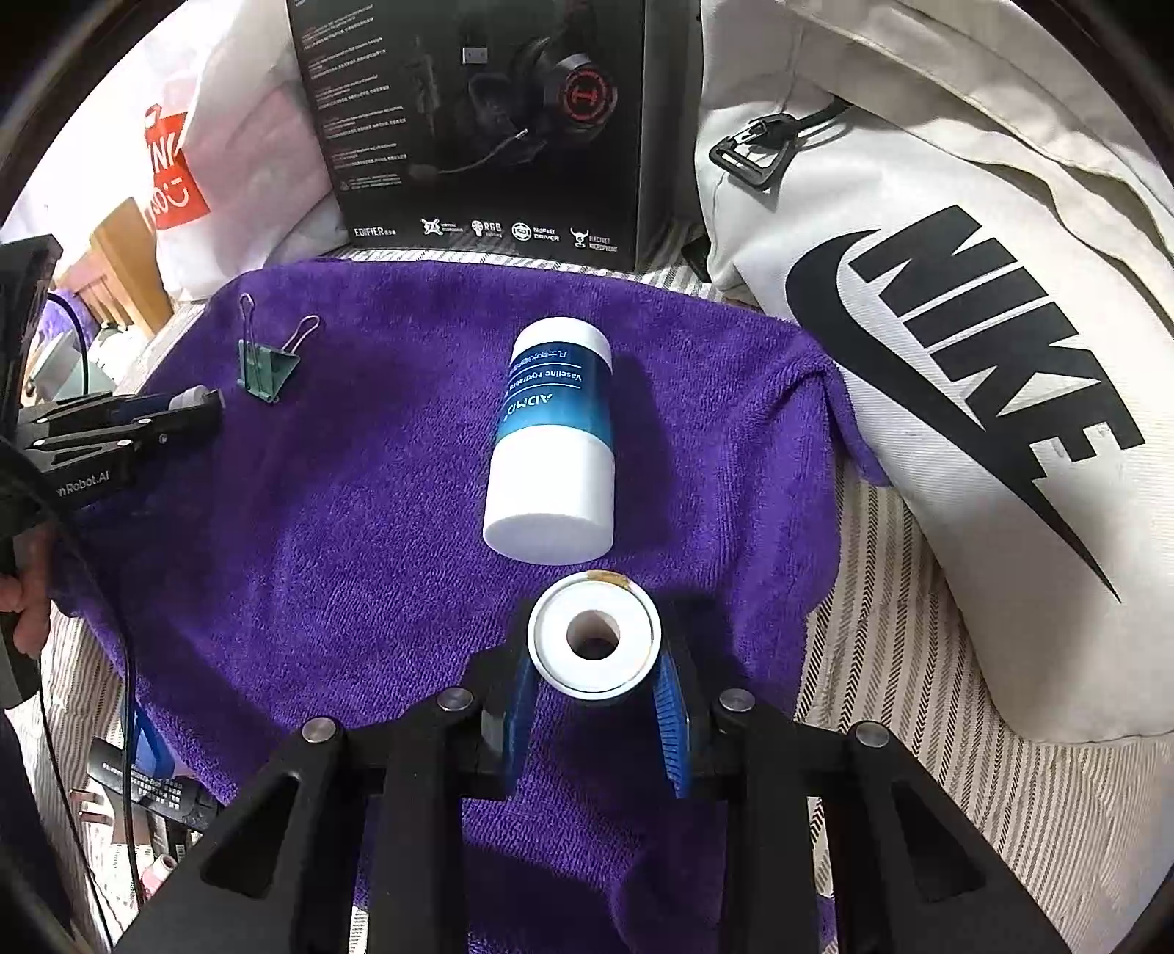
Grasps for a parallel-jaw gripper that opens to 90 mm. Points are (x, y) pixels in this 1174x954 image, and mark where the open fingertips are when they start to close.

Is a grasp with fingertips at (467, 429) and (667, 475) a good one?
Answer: Yes

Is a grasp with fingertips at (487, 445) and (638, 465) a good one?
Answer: Yes

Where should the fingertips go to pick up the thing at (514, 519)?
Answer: [[477, 451], [646, 450]]

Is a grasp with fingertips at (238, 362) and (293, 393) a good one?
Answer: Yes

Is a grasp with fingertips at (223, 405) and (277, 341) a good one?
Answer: Yes

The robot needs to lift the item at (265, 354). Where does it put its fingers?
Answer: [[228, 374], [312, 372]]

